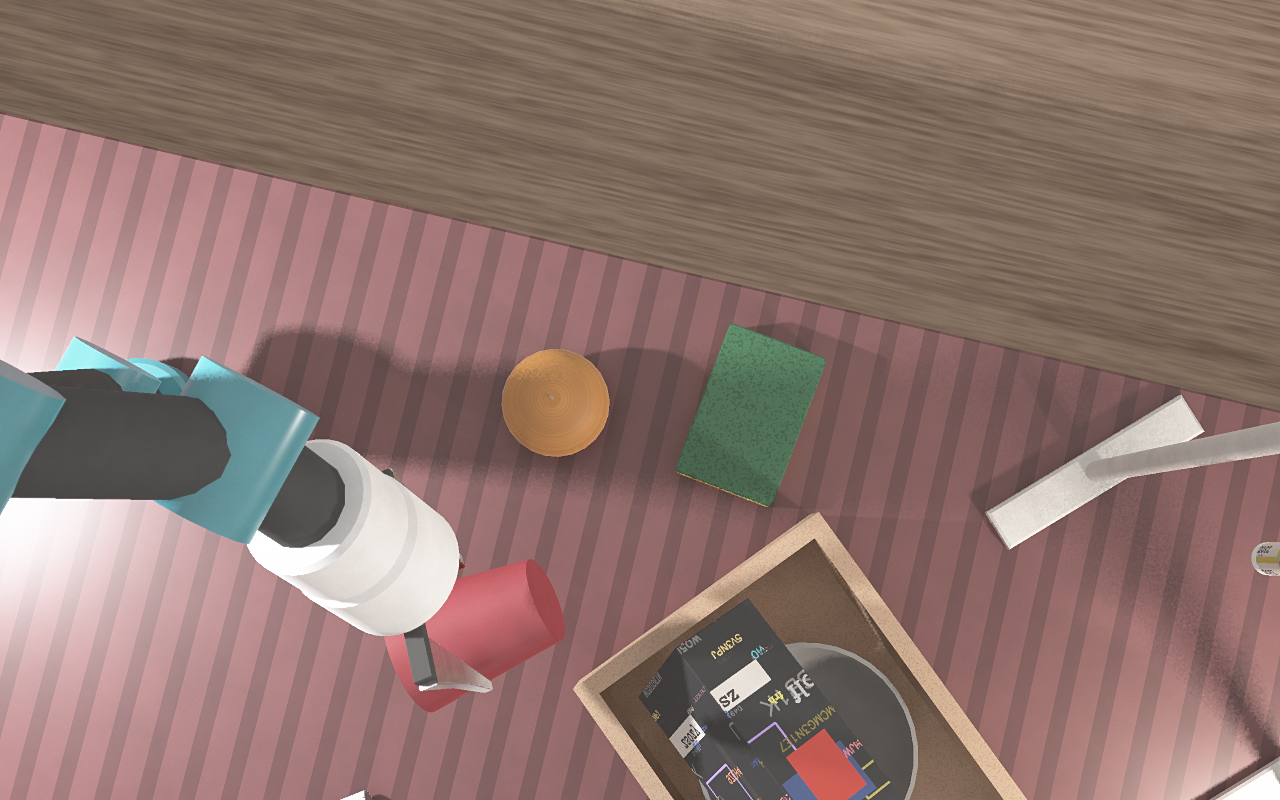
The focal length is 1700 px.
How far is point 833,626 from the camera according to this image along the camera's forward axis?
1.188 metres

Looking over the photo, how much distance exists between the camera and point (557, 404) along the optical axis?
1.140 m

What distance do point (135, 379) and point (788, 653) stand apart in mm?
446

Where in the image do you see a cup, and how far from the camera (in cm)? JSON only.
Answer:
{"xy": [487, 626], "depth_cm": 98.8}

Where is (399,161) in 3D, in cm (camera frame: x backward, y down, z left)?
(-196.0, -27.6, 27.8)

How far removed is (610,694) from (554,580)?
89mm

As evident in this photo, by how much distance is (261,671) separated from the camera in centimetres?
119.7

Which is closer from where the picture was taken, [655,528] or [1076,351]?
[655,528]

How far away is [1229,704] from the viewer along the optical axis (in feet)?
3.872

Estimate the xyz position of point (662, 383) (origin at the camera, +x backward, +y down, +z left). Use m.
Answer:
(-1.209, -0.012, -0.016)

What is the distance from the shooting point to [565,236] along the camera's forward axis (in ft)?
6.391

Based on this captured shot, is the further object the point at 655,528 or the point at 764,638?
the point at 655,528

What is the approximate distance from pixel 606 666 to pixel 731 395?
0.681 feet

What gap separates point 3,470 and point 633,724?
0.615 meters

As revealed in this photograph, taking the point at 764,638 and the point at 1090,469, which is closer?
the point at 764,638

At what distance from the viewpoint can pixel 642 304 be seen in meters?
1.214

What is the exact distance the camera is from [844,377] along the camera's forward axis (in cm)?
120.6

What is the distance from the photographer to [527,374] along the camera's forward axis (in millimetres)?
1149
